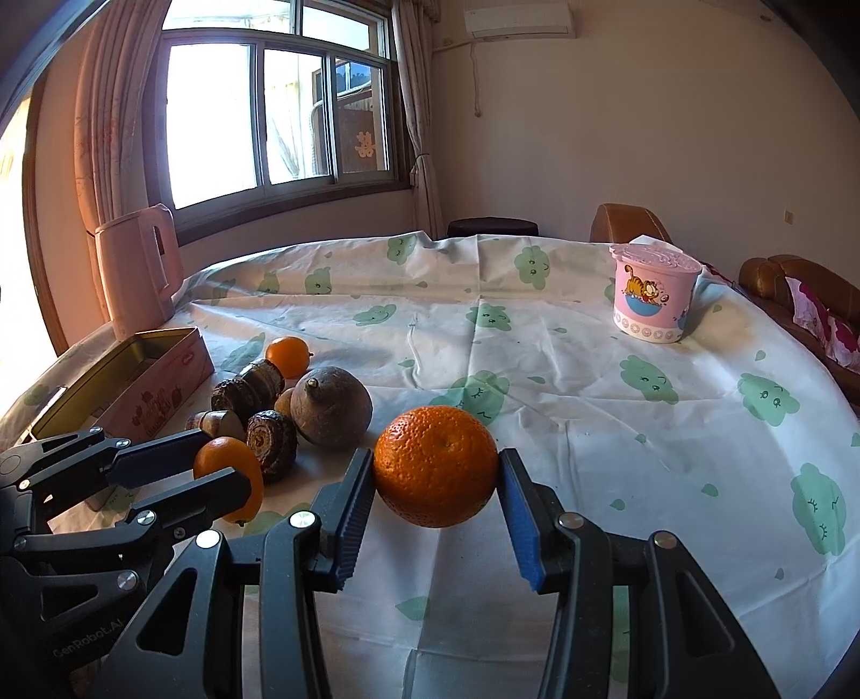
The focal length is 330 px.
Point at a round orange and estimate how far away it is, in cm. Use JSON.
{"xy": [434, 457], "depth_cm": 10.3}
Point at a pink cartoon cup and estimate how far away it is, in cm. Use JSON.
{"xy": [655, 280], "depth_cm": 24.7}
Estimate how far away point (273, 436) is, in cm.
16.7
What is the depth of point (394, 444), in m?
0.109
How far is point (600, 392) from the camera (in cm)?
21.9
